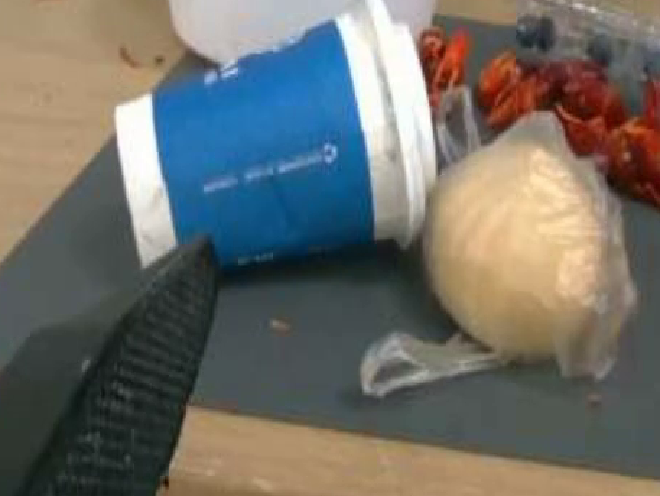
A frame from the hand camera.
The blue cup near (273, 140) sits 291 millimetres from the camera.
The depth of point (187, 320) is 111 millimetres.
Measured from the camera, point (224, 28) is 456 millimetres away.
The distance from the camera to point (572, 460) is 249 millimetres.
